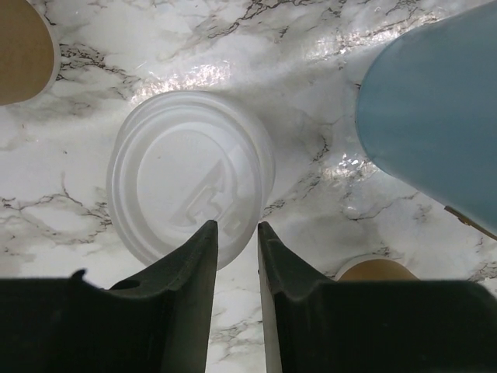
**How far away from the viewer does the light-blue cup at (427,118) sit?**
About 129 mm.

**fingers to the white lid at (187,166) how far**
About 50 mm.

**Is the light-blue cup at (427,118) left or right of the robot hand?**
Right.

